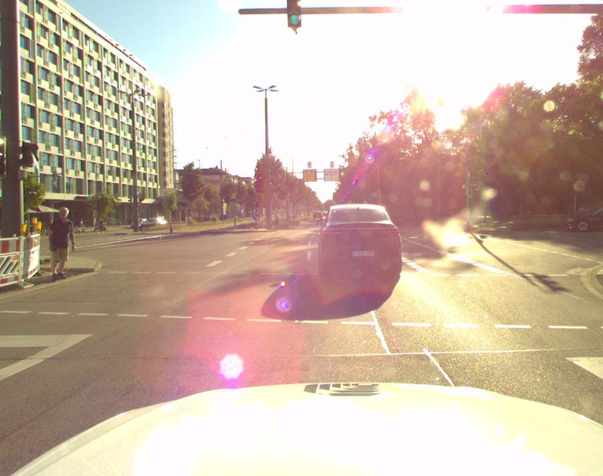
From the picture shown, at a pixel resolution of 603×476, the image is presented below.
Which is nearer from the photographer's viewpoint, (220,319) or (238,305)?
(220,319)

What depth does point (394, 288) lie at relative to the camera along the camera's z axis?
9107mm

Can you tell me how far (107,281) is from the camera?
11156 mm

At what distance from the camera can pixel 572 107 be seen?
108ft

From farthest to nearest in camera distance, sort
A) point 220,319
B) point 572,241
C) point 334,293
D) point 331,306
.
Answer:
point 572,241
point 334,293
point 331,306
point 220,319

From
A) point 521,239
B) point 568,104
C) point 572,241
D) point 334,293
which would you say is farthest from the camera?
point 568,104

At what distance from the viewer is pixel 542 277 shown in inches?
389

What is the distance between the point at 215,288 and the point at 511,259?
8.79 m

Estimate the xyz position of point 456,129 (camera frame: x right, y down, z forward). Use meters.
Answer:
(20.13, -13.81, 57.11)

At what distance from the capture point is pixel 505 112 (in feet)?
180

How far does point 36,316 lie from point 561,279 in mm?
9875

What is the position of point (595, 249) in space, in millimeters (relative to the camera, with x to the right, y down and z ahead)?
(10280, 407, 15269)

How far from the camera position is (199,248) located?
20.2 meters

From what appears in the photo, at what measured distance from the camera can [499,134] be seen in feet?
180

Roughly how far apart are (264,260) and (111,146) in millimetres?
74749

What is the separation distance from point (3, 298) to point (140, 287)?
2388mm

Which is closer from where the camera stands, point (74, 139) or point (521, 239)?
point (521, 239)

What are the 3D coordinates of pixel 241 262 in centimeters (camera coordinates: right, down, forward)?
(-182, 72, 1458)

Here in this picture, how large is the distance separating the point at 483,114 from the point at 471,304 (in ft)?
188

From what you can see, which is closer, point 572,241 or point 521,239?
point 572,241

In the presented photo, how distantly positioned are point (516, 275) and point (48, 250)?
10870 mm

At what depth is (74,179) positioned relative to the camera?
69.6 meters

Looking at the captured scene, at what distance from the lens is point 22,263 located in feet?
33.9
